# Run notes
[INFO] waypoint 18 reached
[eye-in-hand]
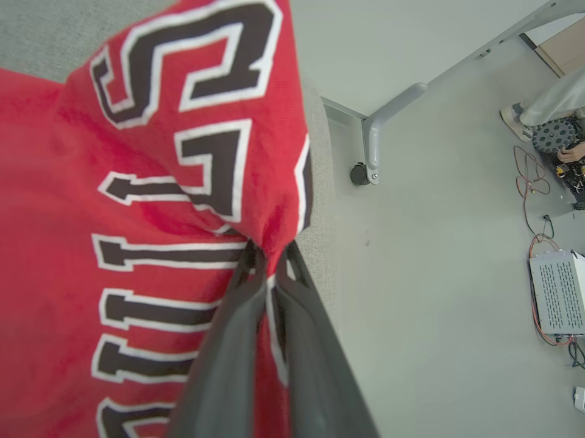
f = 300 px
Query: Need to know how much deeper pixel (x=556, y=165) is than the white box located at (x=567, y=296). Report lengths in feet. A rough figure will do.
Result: 2 feet
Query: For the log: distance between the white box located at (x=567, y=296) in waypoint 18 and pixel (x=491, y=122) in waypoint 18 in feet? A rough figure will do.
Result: 3 feet
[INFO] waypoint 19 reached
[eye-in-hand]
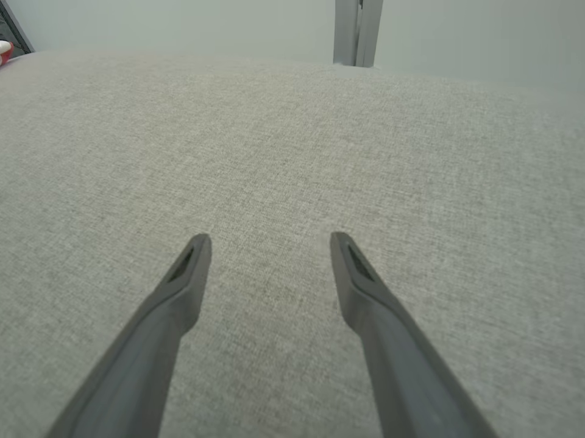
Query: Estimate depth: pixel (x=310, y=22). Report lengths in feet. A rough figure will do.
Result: 2 feet
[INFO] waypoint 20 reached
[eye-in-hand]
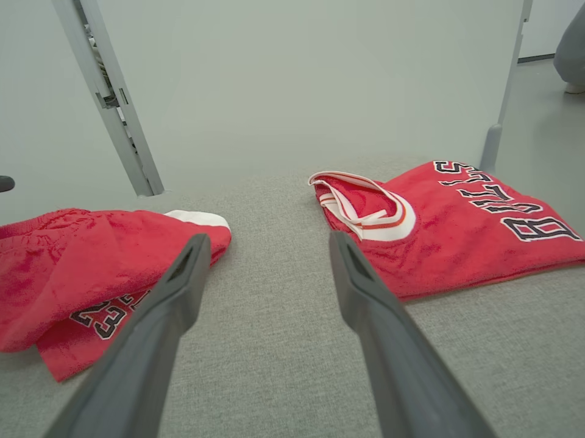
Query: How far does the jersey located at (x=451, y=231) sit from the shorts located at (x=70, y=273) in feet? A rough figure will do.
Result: 1 foot
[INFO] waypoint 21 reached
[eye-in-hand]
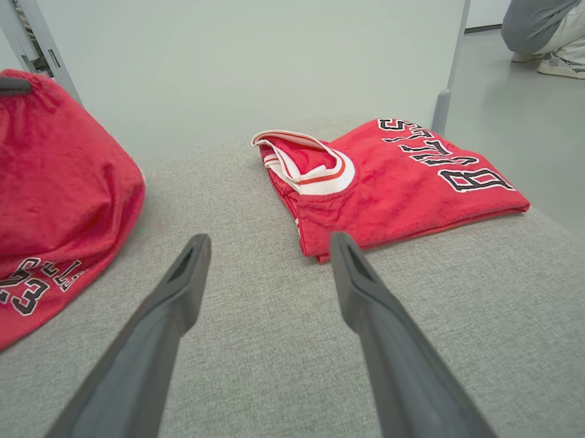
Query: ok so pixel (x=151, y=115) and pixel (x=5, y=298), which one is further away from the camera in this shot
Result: pixel (x=151, y=115)
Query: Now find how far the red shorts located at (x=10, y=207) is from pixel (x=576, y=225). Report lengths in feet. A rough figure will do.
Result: 4 feet
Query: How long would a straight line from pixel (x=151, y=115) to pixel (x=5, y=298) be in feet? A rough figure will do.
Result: 2 feet
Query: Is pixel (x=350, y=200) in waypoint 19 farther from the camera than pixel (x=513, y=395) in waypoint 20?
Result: no
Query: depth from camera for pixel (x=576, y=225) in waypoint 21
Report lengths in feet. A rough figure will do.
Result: 3 feet
